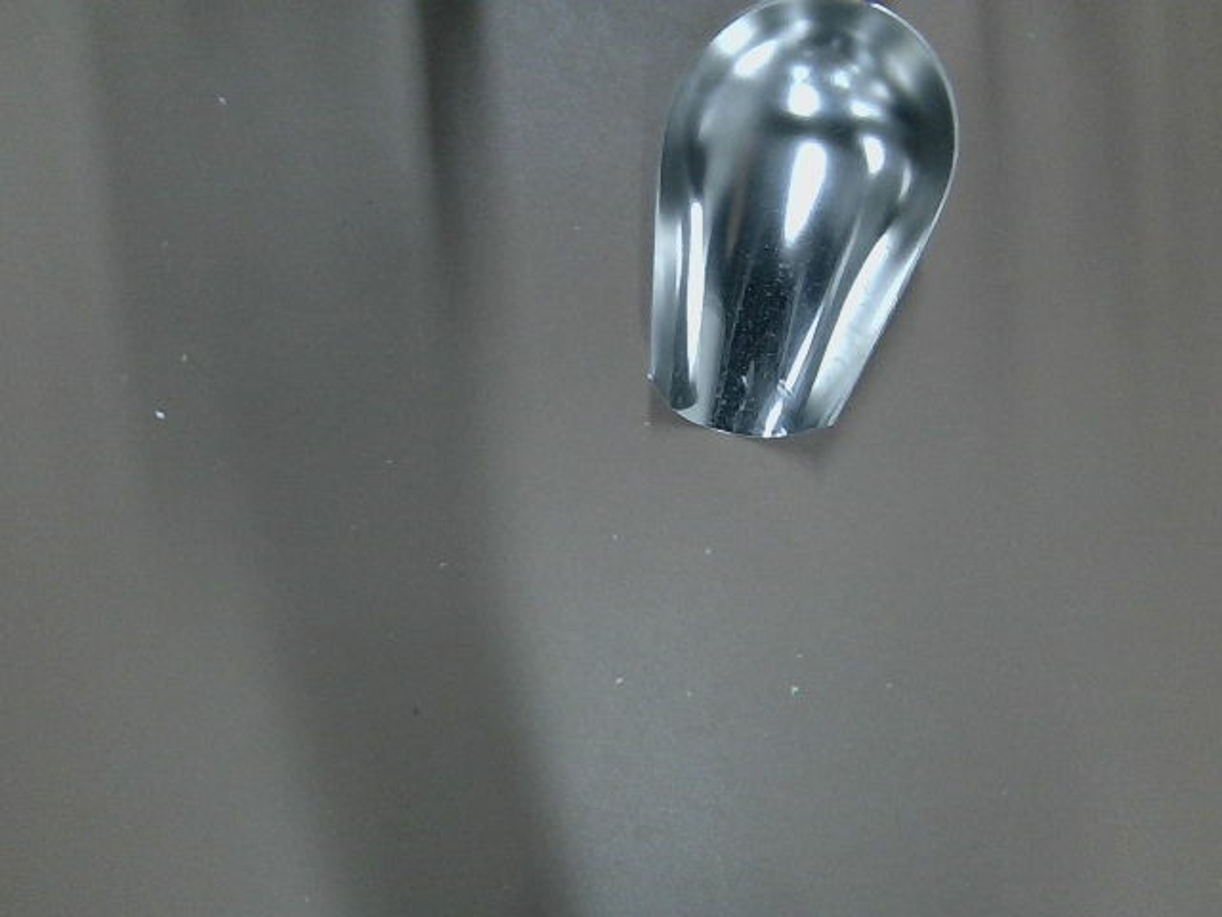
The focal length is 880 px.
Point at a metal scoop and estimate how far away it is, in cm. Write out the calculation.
Position in the image: (812, 138)
Opposite edges: (660, 195), (928, 236)
Size in pixels = sqrt((928 - 660)^2 + (236 - 195)^2) = 271 px
True size: about 9.3 cm
Depth = focal length * true size / size in pixels = 880 * 9.3 / 271 = 30.2 cm
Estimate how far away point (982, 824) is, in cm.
34.5
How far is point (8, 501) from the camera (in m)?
0.333
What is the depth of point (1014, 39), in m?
0.326
